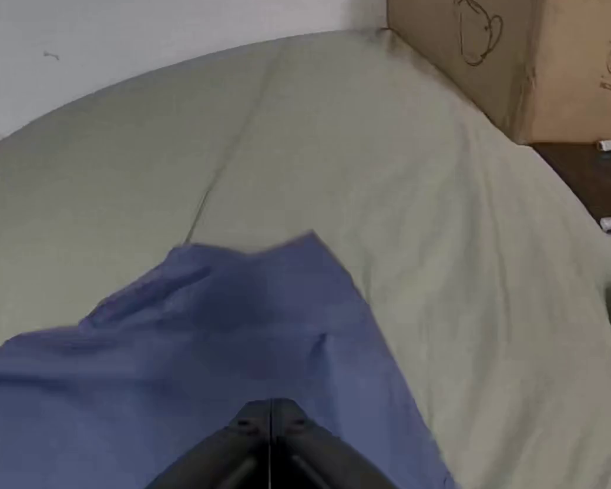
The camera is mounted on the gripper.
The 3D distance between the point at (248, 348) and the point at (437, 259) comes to 17.1 cm.
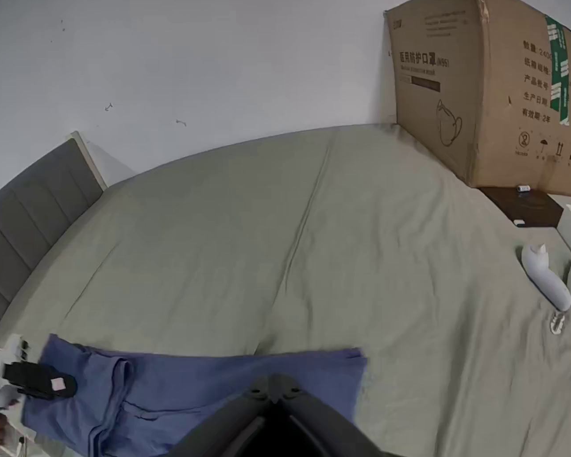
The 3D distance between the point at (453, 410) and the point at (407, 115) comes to 97.1 cm.
